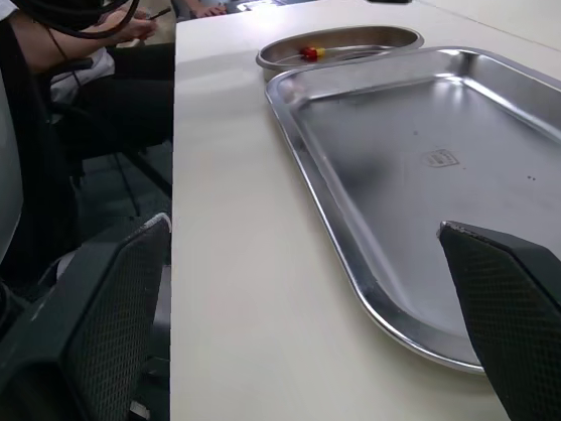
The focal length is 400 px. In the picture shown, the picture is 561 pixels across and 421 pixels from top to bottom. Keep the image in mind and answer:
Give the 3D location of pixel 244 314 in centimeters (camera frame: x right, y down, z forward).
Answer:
(-1.7, 4.9, 18.5)

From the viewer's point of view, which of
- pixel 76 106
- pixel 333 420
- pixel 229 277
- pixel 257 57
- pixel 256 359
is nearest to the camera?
pixel 333 420

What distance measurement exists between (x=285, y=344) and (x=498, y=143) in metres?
0.212

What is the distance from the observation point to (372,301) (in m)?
0.151

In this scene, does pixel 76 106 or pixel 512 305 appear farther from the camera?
pixel 76 106

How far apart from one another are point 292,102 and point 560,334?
1.021 feet

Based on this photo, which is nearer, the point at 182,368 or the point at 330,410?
the point at 330,410

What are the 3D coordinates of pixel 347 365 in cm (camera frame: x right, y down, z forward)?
(2.7, 6.2, 15.9)

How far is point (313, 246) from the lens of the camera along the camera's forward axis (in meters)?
0.215

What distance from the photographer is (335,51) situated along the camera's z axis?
0.467 meters

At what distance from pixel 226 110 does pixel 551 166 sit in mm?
267

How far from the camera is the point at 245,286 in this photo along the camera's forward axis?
7.82 inches

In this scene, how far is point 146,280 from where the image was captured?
8.5 centimetres

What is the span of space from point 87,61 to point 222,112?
2.754 ft

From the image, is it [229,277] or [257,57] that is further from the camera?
[257,57]

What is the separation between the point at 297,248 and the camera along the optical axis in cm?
21.6

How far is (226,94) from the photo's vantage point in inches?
16.05

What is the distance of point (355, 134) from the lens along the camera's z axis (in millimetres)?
305

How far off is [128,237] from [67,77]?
45.27 inches

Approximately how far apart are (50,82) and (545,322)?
1173 millimetres

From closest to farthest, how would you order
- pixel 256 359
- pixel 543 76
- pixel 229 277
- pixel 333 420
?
pixel 333 420
pixel 256 359
pixel 229 277
pixel 543 76

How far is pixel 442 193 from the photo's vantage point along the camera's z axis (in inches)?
9.36

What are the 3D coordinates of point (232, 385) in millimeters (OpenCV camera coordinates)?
(-20, 70, 158)
